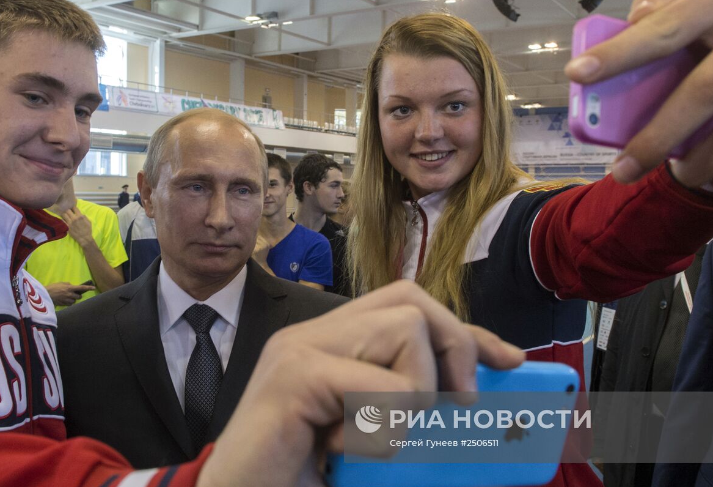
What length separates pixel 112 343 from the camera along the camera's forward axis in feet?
4.71

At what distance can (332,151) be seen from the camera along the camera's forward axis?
1645 cm

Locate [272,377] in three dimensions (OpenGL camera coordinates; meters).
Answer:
(-0.07, -0.11, -0.49)

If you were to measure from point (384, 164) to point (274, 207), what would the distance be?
8.17ft

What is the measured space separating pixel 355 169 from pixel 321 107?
2100 cm

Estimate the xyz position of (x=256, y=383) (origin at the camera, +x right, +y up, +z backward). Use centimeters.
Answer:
(-9, -12, -51)

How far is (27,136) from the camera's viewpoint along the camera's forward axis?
114cm

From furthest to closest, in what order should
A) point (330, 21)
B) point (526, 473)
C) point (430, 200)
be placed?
point (330, 21), point (430, 200), point (526, 473)

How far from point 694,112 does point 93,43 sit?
120cm

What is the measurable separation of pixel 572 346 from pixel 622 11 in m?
13.7

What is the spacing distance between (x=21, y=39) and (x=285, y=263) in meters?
2.84

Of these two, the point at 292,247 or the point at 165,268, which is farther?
the point at 292,247

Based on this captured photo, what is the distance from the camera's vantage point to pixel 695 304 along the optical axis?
1.72 meters

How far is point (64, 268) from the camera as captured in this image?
3.35 m

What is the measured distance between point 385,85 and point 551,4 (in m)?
13.4

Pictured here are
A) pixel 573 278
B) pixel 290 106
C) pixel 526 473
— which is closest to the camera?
pixel 526 473

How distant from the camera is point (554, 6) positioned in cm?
1316

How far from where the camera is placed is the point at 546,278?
3.71 ft

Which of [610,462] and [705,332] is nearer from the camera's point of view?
[705,332]

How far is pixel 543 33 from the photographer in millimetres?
16175

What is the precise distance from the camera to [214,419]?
1334 millimetres

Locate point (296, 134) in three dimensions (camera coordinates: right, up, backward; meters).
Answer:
(-1.49, 2.71, -14.54)

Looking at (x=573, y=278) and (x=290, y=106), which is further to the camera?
(x=290, y=106)
